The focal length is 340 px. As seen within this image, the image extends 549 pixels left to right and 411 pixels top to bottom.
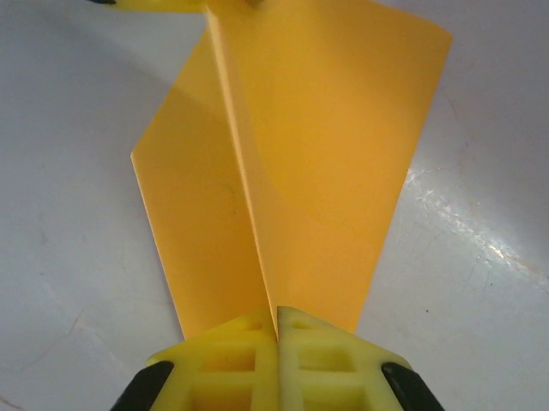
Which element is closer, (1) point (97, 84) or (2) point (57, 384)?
(2) point (57, 384)

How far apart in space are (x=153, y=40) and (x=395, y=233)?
12.6cm

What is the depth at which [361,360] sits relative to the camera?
64mm

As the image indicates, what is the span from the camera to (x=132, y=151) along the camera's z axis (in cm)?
12.9

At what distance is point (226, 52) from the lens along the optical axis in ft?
0.456

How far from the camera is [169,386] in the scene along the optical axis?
57 millimetres

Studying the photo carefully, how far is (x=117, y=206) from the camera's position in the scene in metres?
0.124

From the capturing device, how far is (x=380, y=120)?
0.131m

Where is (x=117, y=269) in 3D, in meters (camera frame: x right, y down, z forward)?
(-0.055, 0.023, 0.118)

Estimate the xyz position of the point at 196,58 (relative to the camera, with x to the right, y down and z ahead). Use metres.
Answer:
(-0.032, -0.061, 0.139)

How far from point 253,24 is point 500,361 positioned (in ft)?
0.513

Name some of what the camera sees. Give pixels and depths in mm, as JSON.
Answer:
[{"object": "sheet", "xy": [326, 154], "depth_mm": 127}]

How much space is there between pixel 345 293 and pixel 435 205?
0.154 feet

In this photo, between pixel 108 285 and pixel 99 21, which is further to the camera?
pixel 99 21

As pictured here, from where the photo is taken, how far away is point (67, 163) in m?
0.128

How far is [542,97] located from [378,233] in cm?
9.0

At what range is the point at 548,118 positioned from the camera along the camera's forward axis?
13.3cm
